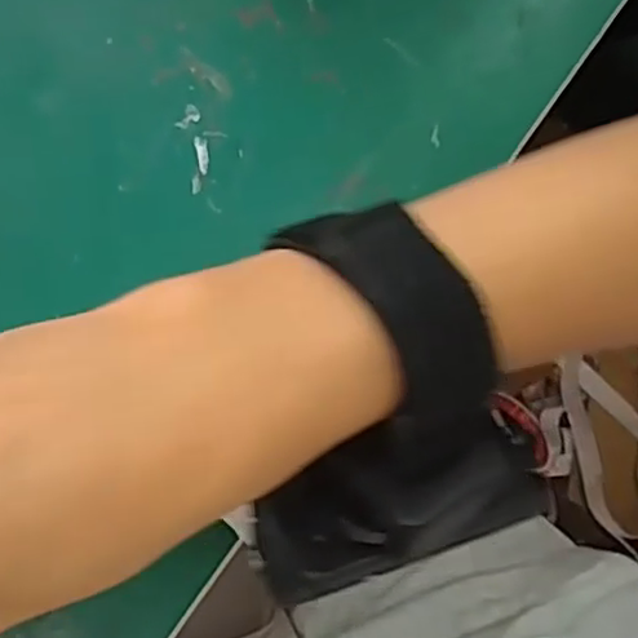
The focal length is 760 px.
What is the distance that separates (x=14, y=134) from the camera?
311mm

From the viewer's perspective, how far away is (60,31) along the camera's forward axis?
33.0 centimetres

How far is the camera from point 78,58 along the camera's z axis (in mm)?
326

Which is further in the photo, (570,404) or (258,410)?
(570,404)

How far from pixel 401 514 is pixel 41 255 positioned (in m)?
0.19

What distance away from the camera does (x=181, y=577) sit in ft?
0.86

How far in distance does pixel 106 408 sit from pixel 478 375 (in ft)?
0.25

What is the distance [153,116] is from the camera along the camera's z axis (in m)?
0.32

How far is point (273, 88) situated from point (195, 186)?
59mm

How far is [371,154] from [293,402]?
19.6 centimetres

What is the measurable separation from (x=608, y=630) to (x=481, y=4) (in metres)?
0.27

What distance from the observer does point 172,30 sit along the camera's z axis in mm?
333

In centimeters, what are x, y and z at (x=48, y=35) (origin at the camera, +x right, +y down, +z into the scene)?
(-12.5, -13.2, 33.0)

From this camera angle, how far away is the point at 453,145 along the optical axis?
12.86 inches

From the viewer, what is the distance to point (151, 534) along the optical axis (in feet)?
0.46

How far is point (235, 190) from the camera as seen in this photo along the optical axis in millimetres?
309

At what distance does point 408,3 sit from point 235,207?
0.13m

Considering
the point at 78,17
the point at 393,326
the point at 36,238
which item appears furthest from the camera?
the point at 78,17

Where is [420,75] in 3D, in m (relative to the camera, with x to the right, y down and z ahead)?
(0.045, -0.108, 0.336)

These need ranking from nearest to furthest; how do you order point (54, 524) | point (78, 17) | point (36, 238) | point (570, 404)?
1. point (54, 524)
2. point (36, 238)
3. point (78, 17)
4. point (570, 404)

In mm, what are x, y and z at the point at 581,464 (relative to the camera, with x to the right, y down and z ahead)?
(246, 134, 786)

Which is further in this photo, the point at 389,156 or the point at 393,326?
the point at 389,156

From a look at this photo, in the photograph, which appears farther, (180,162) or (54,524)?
(180,162)
